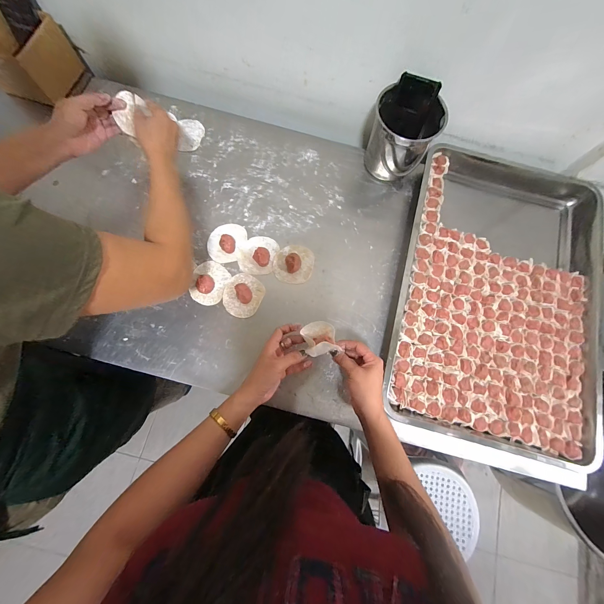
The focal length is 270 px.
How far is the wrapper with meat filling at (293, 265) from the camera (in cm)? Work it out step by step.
Edge pixels: (273, 265), (314, 265)
Physical size ≈ 8.4 cm
Size in pixels = 314 - 273 = 41 px
Distance from the camera = focal length · physical size / size in pixels = 270 · 8.4 / 41 = 55.3 cm
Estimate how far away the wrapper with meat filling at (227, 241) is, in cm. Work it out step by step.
Edge pixels: (208, 239), (247, 239)
Physical size ≈ 8.1 cm
Size in pixels = 247 - 208 = 39 px
Distance from the camera = focal length · physical size / size in pixels = 270 · 8.1 / 39 = 56.1 cm
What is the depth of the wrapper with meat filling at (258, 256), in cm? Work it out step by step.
Edge pixels: (239, 250), (279, 250)
Physical size ≈ 8.3 cm
Size in pixels = 279 - 239 = 40 px
Distance from the camera = focal length · physical size / size in pixels = 270 · 8.3 / 40 = 56.0 cm
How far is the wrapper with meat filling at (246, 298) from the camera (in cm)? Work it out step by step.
Edge pixels: (252, 275), (232, 315)
Physical size ≈ 8.9 cm
Size in pixels = √((252 - 232)² + (315 - 275)²) = 45 px
Distance from the camera = focal length · physical size / size in pixels = 270 · 8.9 / 45 = 53.4 cm
